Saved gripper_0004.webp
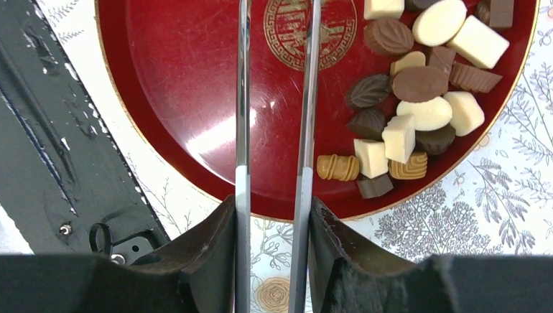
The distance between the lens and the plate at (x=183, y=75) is 246 mm.
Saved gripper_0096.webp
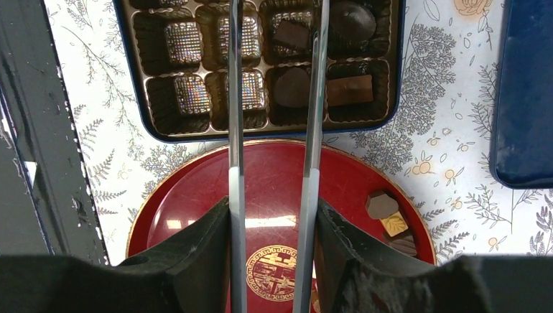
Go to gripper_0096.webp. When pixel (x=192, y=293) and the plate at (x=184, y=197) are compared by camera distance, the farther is the plate at (x=184, y=197).
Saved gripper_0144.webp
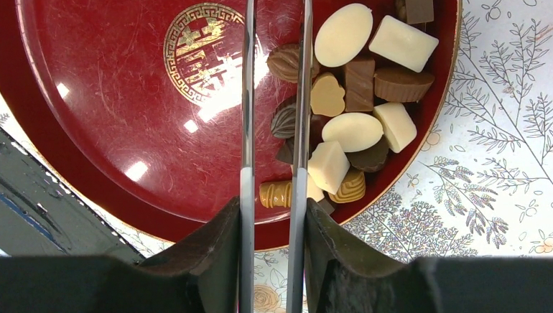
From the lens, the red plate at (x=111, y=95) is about 234 mm away.
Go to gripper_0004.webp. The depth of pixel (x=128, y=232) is 273 mm.
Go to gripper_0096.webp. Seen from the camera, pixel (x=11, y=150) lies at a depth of 298 mm.
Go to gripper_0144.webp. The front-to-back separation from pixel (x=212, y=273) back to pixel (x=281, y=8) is 138 mm.
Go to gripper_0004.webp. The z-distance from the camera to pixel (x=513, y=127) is 251 mm.
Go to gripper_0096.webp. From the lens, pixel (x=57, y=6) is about 260 mm away.
